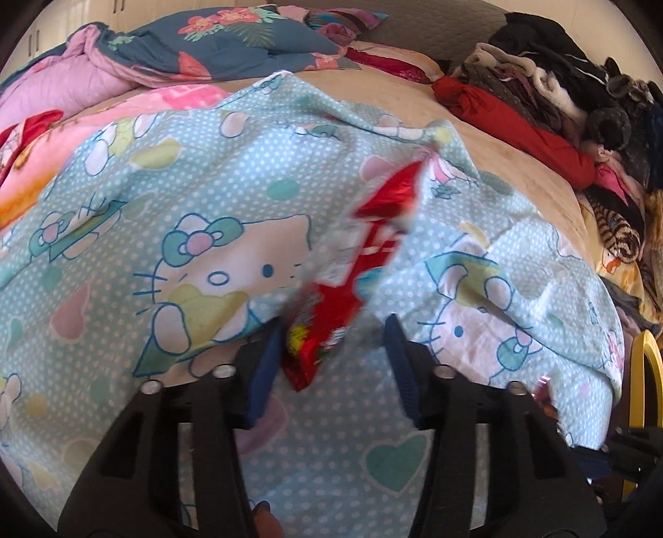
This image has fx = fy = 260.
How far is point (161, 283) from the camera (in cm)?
10.7
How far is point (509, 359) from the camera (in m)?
0.120
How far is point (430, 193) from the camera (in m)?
0.184
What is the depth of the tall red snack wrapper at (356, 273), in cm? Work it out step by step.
True size ≈ 1.8 cm
Endpoints: (333, 259), (375, 285)
Size in the image = √((375 − 333)² + (285 − 259)²) = 49 px
Depth = focal length × true size ÷ size in the image = 260 × 1.8 ÷ 49 = 9.6 cm
